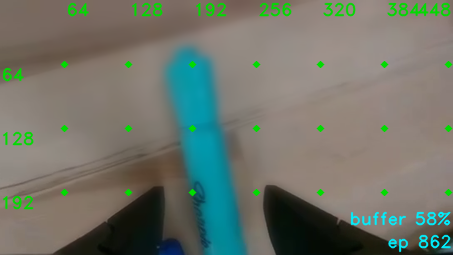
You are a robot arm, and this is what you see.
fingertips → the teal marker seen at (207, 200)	0.7 centimeters.
